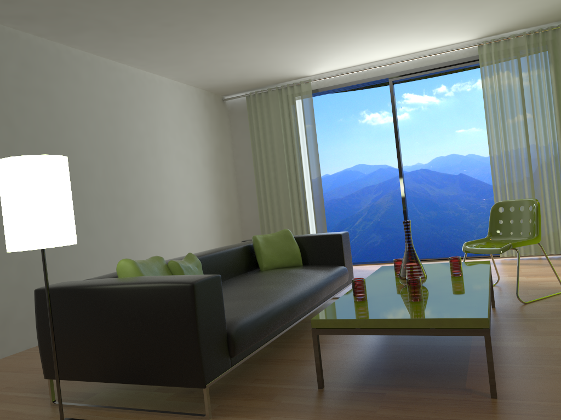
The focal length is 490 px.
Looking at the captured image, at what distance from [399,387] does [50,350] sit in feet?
5.83

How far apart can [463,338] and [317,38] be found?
345 cm

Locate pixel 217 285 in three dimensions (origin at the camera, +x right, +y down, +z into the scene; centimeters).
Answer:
(-30, 37, 234)

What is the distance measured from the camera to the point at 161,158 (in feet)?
18.7

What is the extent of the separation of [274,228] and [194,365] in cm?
484

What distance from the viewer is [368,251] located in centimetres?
1256

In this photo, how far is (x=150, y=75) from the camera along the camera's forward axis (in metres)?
5.67

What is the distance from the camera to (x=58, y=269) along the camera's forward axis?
167 inches

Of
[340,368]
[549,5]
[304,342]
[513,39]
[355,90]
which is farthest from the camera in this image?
[355,90]

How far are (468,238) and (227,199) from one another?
727 centimetres

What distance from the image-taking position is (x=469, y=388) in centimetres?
220

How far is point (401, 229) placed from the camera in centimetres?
1238

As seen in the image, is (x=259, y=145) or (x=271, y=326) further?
(x=259, y=145)

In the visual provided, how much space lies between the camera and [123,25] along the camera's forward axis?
4241mm

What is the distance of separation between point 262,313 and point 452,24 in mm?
4005

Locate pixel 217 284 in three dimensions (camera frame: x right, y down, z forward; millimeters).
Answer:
(-302, 361, 2342)

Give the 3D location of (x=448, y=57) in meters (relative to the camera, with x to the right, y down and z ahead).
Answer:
(2.08, -1.89, 6.03)

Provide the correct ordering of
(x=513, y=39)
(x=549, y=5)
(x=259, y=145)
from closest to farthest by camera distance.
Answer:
(x=549, y=5) < (x=513, y=39) < (x=259, y=145)

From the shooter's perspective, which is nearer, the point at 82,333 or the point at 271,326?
the point at 82,333

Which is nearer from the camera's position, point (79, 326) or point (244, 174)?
point (79, 326)

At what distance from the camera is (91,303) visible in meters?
2.39

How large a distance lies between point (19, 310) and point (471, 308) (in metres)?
3.37

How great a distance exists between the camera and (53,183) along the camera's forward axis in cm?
208
